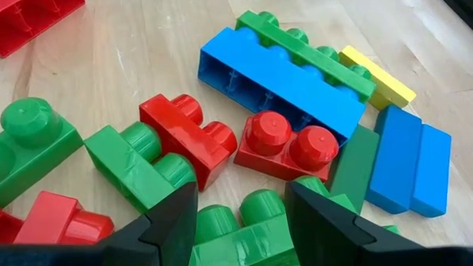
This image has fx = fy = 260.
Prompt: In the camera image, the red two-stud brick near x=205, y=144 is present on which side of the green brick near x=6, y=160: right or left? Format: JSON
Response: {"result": "right"}

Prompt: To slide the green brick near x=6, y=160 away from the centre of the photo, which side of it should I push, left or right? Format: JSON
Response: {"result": "right"}

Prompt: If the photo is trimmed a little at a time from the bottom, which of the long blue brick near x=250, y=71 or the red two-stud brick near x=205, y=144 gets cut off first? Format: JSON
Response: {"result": "the red two-stud brick"}

